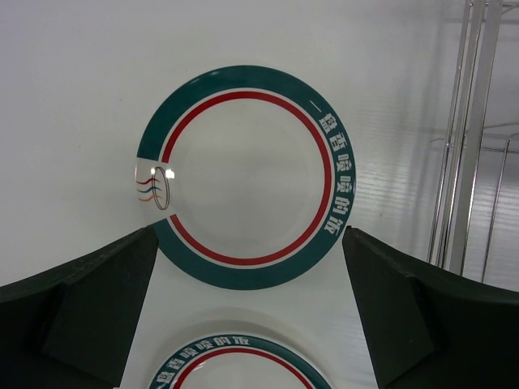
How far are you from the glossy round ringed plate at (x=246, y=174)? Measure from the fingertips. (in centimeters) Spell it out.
fifteen centimetres

